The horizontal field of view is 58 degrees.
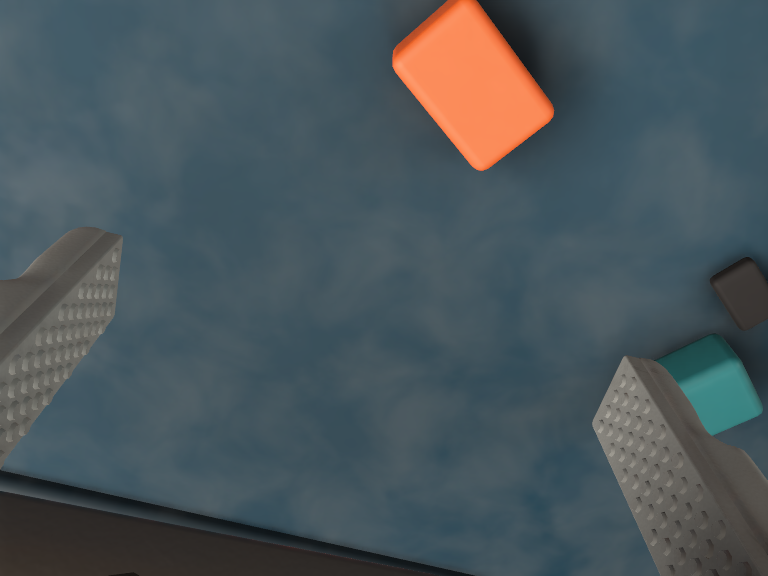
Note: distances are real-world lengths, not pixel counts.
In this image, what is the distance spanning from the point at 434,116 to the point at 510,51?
0.04m

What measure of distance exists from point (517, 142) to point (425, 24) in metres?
0.06

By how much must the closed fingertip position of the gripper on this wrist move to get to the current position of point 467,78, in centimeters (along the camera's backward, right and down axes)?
(-11.4, 3.5, -9.2)

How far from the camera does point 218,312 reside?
351 millimetres

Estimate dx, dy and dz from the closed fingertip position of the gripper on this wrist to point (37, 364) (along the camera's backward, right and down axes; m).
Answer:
(0.043, -0.053, 0.002)

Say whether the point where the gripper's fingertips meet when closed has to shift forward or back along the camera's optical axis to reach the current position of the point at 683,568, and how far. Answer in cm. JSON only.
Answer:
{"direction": "back", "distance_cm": 3.6}

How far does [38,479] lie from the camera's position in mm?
407

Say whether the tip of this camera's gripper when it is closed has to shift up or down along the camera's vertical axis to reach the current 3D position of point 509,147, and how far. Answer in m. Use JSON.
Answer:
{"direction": "up", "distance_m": 0.068}

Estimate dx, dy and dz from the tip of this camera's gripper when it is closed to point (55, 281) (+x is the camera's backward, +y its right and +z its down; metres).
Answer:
(0.034, -0.054, -0.012)

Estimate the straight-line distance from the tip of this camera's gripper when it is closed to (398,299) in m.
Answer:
0.19

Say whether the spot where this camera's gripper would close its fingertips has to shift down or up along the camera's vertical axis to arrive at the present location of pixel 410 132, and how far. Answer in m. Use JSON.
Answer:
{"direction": "up", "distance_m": 0.080}

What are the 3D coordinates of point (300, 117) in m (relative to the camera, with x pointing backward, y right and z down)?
(-0.304, -0.037, -0.075)

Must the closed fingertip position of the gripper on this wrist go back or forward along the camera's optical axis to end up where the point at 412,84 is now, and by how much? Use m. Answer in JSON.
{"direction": "forward", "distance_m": 0.116}

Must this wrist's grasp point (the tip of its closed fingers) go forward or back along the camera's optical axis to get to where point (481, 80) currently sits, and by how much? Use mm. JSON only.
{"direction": "forward", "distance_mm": 114}

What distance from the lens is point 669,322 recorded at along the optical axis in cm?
35.1

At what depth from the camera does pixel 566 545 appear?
1.400 feet

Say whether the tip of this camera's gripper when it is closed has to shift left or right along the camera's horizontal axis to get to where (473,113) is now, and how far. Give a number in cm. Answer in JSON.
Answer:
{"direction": "right", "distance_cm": 3.8}

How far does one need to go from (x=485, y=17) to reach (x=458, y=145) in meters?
0.05

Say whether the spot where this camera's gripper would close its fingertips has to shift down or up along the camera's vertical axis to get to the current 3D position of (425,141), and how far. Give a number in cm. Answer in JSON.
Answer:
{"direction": "up", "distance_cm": 7.6}

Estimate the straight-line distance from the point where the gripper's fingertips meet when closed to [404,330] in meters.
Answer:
0.20
